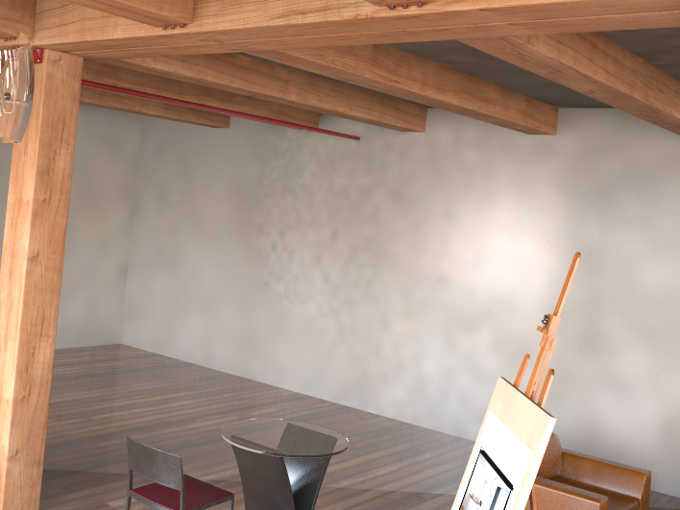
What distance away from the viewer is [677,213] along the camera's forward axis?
25.5ft

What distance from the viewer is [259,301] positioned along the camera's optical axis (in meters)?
10.6

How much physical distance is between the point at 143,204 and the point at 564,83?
25.7 feet

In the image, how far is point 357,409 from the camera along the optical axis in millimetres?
9715

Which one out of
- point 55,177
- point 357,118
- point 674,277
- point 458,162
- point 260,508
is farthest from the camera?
point 458,162

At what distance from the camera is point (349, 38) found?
4237 millimetres

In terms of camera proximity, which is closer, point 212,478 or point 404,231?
point 212,478

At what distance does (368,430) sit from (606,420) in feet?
7.48

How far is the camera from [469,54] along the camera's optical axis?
5.99 m

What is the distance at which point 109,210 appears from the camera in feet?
38.4

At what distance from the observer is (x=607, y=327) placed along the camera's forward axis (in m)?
8.13

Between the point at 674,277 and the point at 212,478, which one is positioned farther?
the point at 674,277

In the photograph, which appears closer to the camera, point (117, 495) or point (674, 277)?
point (117, 495)

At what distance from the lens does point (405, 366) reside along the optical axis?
938 cm

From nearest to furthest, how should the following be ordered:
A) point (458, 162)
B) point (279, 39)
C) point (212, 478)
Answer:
point (279, 39), point (212, 478), point (458, 162)

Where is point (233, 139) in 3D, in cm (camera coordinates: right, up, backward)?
(-138, 149, -1091)

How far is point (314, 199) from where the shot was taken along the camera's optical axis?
33.2 ft

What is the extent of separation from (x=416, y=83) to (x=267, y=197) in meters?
4.60

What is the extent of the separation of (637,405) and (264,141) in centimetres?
524

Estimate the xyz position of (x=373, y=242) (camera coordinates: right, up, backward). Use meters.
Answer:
(0.37, 0.14, -9.63)

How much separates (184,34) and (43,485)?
3653 millimetres

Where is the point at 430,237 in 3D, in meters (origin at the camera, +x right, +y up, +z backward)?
(0.97, 0.19, -9.21)

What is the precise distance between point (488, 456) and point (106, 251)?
9.05 m
